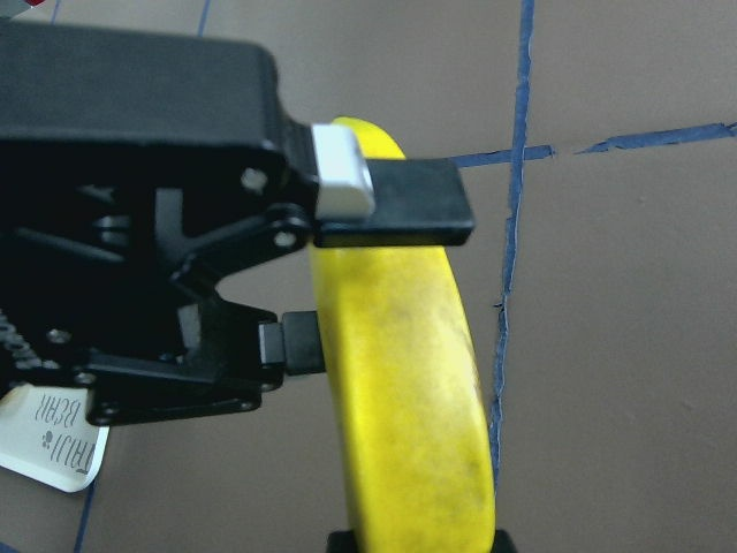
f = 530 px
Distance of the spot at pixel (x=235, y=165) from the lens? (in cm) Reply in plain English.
From where the picture was taken, the spot at pixel (x=235, y=165) is about 9.6 cm away.

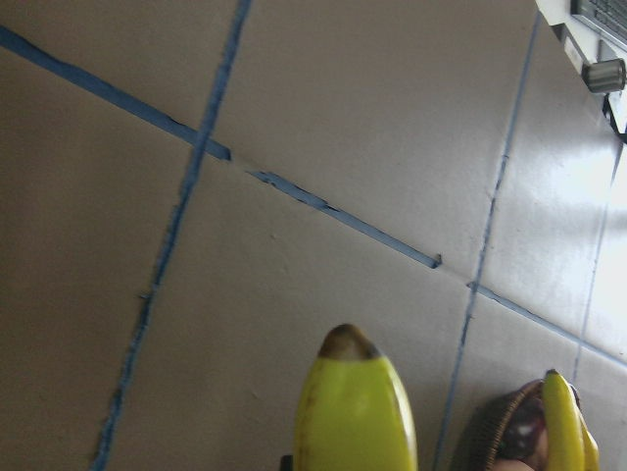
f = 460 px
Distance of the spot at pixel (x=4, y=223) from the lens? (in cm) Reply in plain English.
From where the picture was taken, the spot at pixel (x=4, y=223) is about 23.3 cm away.

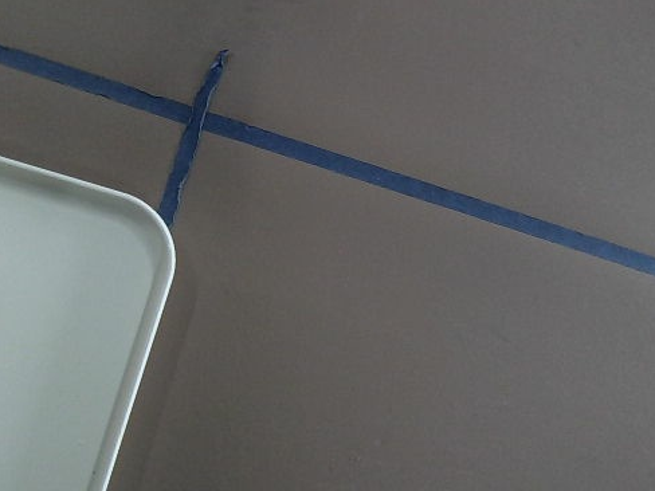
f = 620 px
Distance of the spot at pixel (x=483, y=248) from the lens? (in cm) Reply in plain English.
From where the picture was taken, the spot at pixel (x=483, y=248) is about 34.1 cm away.

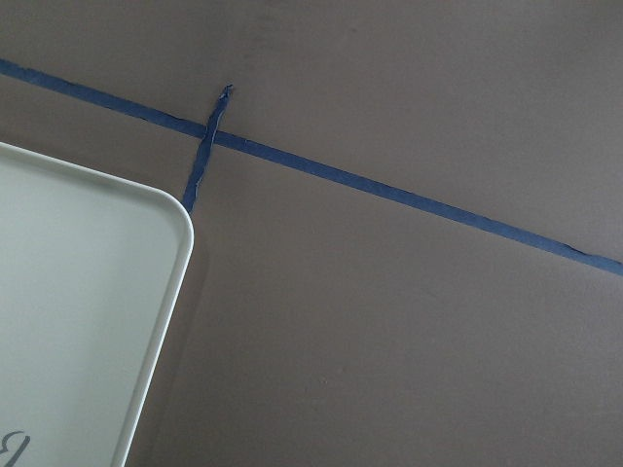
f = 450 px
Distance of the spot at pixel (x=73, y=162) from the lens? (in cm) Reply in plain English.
From where the picture was taken, the spot at pixel (x=73, y=162) is about 31.3 cm away.

